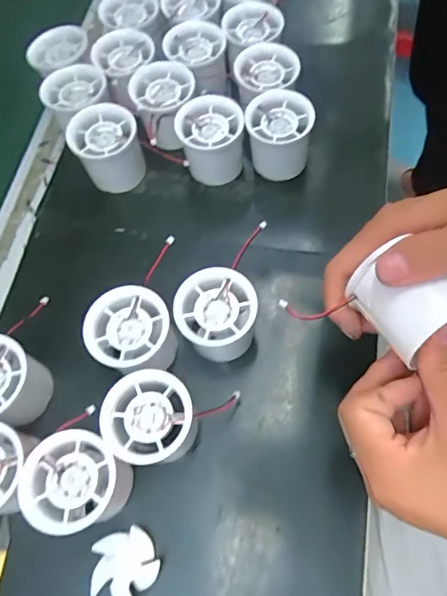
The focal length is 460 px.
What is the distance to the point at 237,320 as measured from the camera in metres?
0.321

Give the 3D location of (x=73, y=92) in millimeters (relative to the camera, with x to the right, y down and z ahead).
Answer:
(-131, -182, 421)

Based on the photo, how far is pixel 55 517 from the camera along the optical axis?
0.920ft

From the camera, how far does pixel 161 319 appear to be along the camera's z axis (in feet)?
1.069

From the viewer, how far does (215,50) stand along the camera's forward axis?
42.4cm

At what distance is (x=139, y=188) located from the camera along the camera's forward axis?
0.427 m

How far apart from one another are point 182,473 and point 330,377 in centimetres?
12.9

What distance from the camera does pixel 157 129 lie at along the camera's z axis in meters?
0.416

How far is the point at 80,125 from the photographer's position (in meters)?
0.398

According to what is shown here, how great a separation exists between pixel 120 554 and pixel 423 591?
27.9cm

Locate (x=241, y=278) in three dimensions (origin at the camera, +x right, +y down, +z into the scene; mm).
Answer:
(13, -14, 327)

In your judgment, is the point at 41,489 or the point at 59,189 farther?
the point at 59,189

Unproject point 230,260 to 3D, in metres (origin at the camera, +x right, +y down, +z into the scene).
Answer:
(0.007, -0.032, 0.401)

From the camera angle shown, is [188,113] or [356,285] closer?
[356,285]

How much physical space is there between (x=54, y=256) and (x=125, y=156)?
0.102m

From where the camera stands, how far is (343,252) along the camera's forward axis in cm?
26.1

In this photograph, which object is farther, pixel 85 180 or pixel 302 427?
pixel 85 180

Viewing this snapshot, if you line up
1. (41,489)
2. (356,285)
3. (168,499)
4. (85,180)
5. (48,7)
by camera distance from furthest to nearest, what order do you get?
(48,7) → (85,180) → (168,499) → (41,489) → (356,285)

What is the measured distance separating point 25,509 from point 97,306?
130 mm

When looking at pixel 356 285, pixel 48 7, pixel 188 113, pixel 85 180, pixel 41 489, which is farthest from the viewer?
pixel 48 7

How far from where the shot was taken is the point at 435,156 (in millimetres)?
776

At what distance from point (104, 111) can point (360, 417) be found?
0.322 metres

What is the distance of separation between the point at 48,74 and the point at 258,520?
1.356 feet
